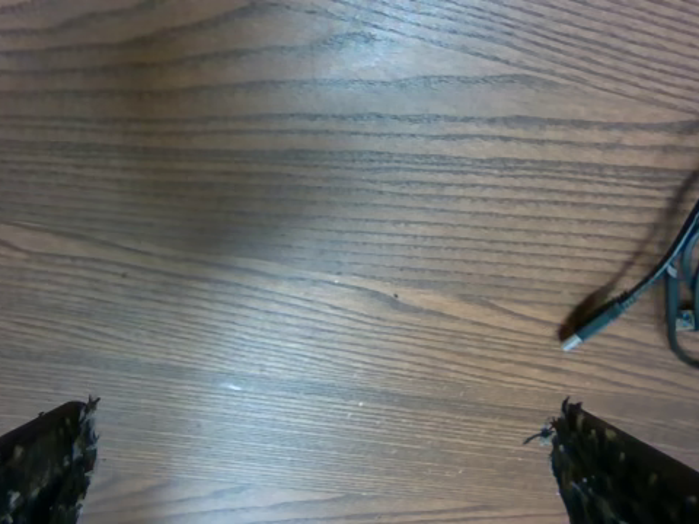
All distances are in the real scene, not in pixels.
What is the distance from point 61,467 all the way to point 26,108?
0.185 m

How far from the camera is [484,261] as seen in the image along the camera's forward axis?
0.876ft

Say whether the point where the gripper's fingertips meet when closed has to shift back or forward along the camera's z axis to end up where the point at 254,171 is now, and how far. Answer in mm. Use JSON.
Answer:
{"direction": "forward", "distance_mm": 134}

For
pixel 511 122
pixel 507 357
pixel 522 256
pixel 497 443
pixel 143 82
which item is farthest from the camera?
pixel 497 443

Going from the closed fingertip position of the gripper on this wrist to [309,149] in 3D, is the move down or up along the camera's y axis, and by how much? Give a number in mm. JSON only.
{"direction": "up", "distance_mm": 88}

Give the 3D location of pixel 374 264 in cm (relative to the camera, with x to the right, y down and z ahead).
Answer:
(1.4, 0.1, 25.8)

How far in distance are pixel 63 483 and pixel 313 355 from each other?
19.7 cm

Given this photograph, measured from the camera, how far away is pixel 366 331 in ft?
0.903

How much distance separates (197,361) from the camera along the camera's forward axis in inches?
10.55

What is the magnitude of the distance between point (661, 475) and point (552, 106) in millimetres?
207

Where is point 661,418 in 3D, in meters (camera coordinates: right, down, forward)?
(0.219, 0.110, 0.339)

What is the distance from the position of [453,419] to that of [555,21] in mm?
235

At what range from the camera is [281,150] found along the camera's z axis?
8.93 inches

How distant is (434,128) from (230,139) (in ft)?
0.323

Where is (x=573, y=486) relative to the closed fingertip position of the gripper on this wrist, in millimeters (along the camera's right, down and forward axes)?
(47, 8, -5)

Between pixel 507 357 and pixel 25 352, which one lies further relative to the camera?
pixel 507 357

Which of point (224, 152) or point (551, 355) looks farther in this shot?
point (551, 355)

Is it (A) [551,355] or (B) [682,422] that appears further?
(B) [682,422]

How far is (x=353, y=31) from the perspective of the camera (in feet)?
0.690

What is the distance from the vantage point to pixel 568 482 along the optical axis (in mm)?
91

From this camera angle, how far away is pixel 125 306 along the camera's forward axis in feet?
0.813

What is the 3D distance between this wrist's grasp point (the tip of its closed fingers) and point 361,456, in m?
0.240

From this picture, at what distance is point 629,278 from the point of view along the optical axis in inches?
11.26

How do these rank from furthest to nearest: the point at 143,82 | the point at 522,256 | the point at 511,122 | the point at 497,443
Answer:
the point at 497,443 > the point at 522,256 > the point at 511,122 > the point at 143,82

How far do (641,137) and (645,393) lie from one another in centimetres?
17.9

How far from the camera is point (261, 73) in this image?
0.212 m

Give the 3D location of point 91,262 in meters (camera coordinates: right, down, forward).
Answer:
(-0.132, 0.000, 0.235)
